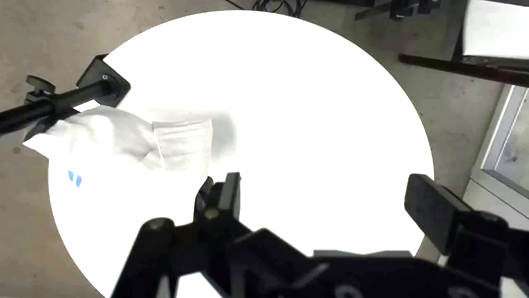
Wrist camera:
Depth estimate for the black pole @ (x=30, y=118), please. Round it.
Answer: 0.40 m.
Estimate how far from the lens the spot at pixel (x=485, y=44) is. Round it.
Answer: 0.87 m.
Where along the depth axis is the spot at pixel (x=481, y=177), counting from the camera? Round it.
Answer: 1.40 m.
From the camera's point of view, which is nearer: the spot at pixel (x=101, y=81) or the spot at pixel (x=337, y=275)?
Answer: The spot at pixel (x=337, y=275).
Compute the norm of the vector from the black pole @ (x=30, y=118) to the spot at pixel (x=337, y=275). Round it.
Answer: 0.47 m.
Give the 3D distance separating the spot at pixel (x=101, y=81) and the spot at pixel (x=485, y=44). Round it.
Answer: 1.00 m.
